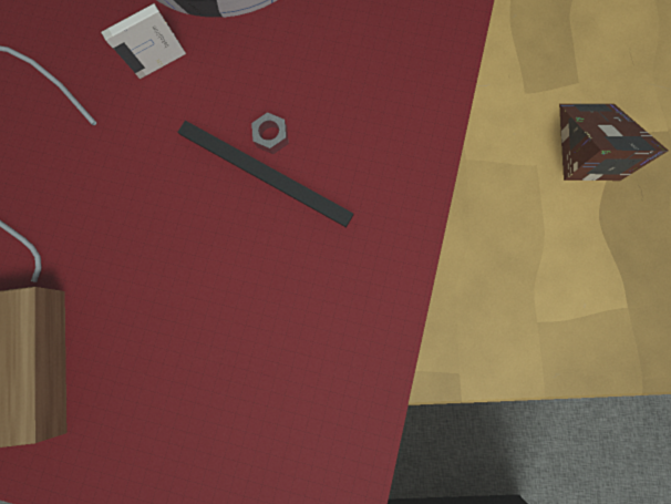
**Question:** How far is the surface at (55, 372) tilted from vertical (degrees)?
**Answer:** 0

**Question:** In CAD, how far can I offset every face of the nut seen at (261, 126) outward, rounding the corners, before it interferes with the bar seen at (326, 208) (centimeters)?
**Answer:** 1.0

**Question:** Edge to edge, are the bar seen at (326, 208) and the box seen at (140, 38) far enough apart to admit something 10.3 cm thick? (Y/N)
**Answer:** N

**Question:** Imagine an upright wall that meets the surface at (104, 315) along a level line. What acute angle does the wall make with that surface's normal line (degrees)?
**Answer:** 0

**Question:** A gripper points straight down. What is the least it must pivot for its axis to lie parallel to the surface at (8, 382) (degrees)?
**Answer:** 90

